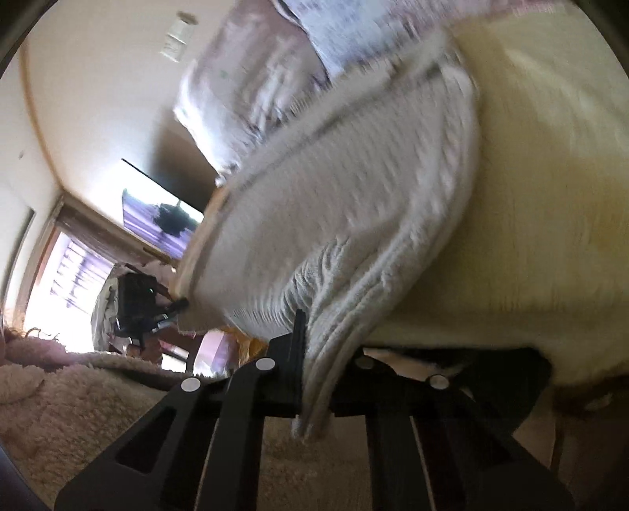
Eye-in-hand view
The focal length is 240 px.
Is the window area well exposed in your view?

No, the window is very bright and looks washed out.

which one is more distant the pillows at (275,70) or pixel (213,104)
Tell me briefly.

I'd go with pixel (213,104).

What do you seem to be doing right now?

Handling a knitted garment on a bed, perhaps folding it.

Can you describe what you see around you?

My gripper is at the bottom of the view, holding part of a beige knitted item that is draped over a bed with a pale yellow cover. Pillows lie at the top of the bed, and a fuzzy beige fabric is at the lower left. In the background are a bright window, a mirror or screen on the wall, and what looks like another black gripper device.

